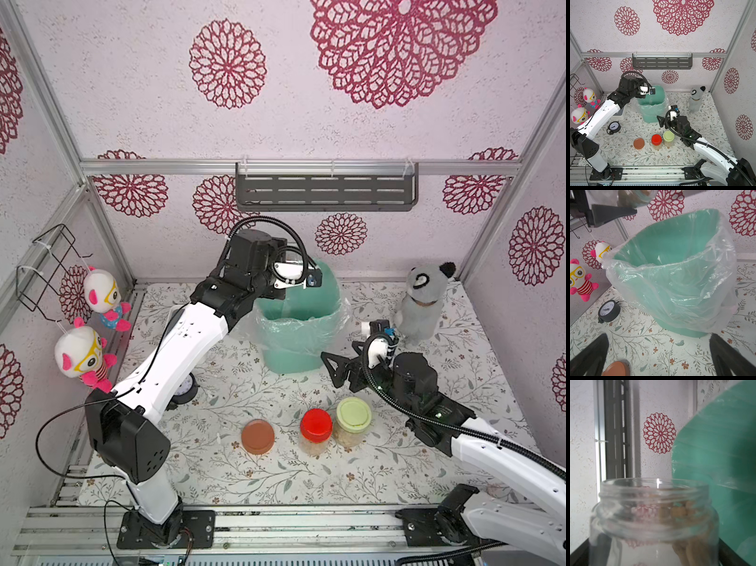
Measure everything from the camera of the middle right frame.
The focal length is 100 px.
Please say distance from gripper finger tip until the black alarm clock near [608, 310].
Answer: 43.8 cm.
